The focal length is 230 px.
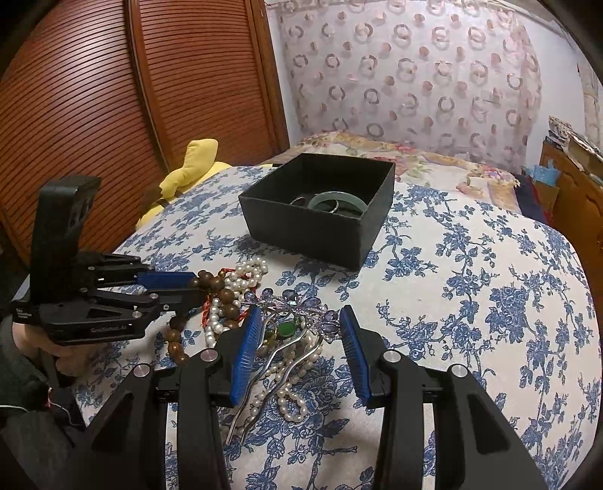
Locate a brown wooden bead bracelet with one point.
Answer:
(221,297)

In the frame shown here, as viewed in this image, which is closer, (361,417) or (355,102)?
(361,417)

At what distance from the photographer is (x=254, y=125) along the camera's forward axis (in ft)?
3.702

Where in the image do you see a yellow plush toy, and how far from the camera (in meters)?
(188,166), 0.596 meters

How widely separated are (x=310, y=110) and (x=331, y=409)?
235.7cm

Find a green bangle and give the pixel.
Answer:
[338, 196]

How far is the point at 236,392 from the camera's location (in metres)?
0.066

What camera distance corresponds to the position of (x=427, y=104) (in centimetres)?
139.4

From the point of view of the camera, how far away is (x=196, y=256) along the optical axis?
25.5cm

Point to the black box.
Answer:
(320, 210)

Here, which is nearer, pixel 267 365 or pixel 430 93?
pixel 267 365

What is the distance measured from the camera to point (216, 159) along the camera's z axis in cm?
98.8

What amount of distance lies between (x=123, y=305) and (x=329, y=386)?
15.4cm

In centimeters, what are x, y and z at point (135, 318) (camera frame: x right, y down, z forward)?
(-10.8, 4.2, 12.1)

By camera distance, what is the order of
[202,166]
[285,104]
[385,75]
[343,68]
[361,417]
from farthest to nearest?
[285,104] > [343,68] > [385,75] > [202,166] > [361,417]

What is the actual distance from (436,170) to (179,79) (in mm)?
1241

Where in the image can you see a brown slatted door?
(112, 94)

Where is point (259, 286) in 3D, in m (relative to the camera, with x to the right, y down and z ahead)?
(-0.037, 0.029, 0.208)

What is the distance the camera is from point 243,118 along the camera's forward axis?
104.1 centimetres

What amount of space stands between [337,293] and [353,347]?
0.103 m

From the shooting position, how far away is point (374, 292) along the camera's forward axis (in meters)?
0.183

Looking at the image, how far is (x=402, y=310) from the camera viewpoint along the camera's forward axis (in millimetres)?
165
